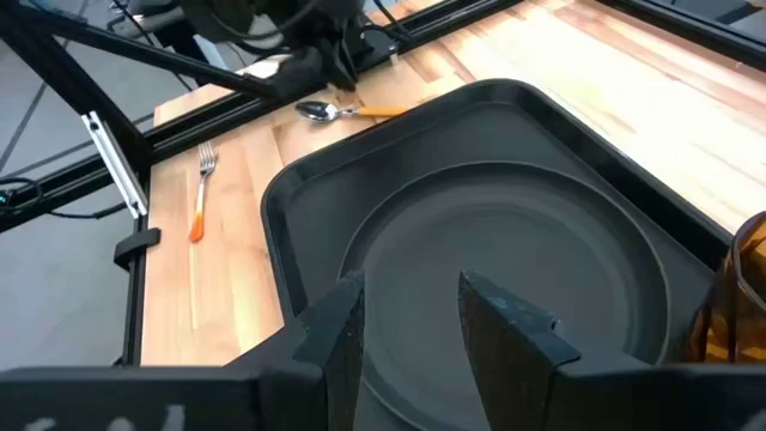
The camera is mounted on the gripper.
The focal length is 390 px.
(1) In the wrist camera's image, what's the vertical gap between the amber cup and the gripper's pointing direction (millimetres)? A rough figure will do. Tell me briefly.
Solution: Offset is 85 millimetres down.
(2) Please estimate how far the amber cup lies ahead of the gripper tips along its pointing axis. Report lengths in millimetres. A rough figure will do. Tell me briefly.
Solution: 89 millimetres or so.
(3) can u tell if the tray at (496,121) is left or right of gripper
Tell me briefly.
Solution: Right, that's it.
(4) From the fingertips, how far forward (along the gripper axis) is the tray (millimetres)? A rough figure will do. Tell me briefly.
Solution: 388 millimetres more.
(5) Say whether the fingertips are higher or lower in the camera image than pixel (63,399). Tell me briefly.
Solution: The fingertips are higher in the camera image.
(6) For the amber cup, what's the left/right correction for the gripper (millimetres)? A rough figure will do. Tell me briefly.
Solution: About 189 millimetres right, I think.
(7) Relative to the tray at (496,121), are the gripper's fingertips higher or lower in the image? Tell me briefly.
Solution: The gripper's fingertips are lower in the image.
